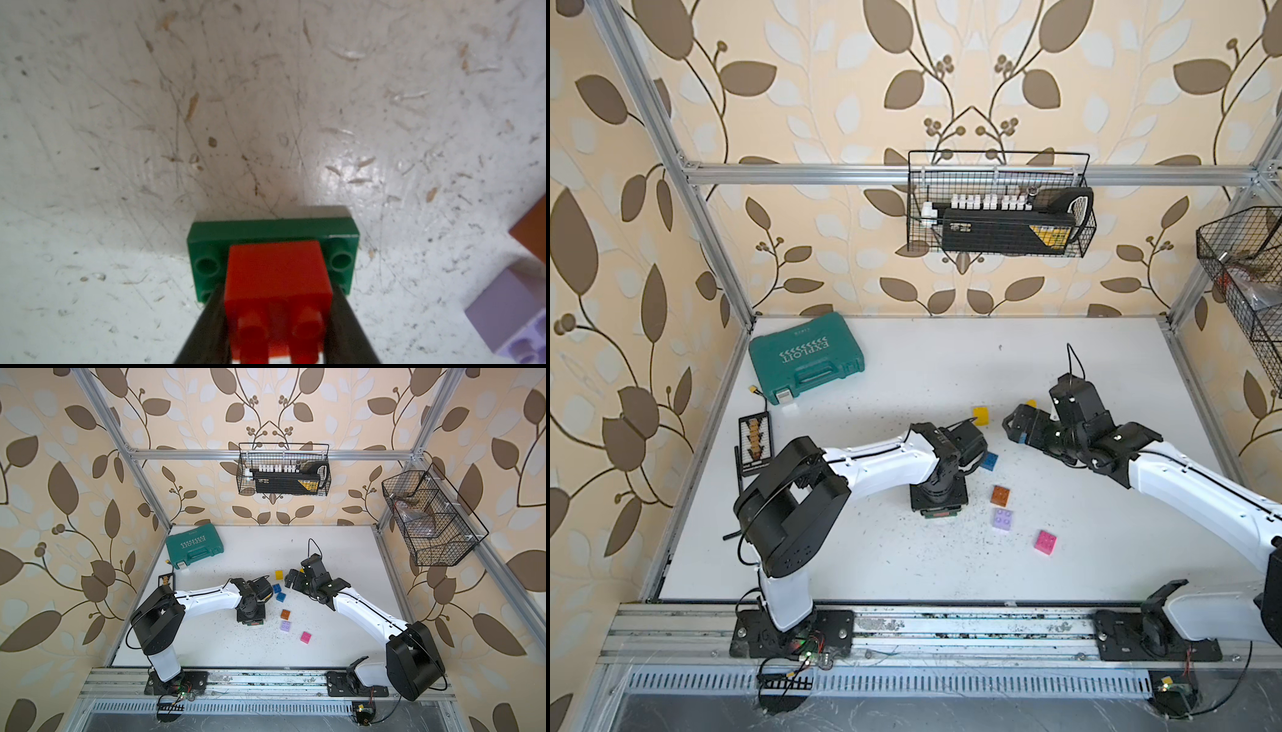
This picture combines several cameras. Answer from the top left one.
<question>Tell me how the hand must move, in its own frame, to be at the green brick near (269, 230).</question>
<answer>0.3 cm left; 2.2 cm up; 0.9 cm forward.</answer>
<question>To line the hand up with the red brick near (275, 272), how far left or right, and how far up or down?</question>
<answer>0.1 cm left; 2.3 cm up.</answer>
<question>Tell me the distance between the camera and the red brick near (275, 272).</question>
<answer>7.8 cm.</answer>
